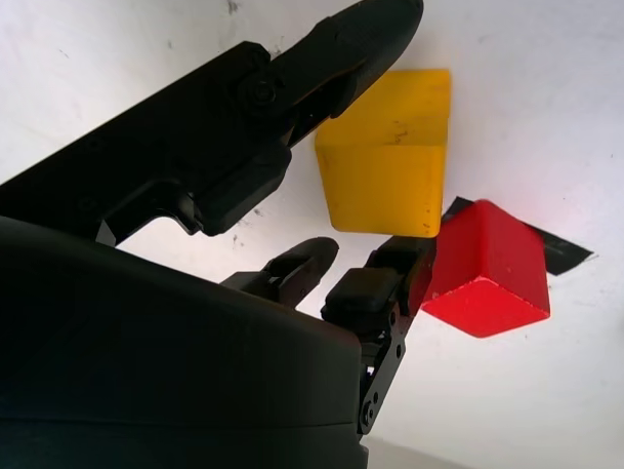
### How far does the camera sit from the surface at 205,8? Roughly is fine.
7 inches

### i need the depth for the surface at 446,365
Roughly is fine.
16 inches

### Depth of the surface at 508,31 from the viewer? Roughly is fine.
6 inches

### Give the depth of the surface at 548,39 relative to the camera. Roughly is fine.
6 inches

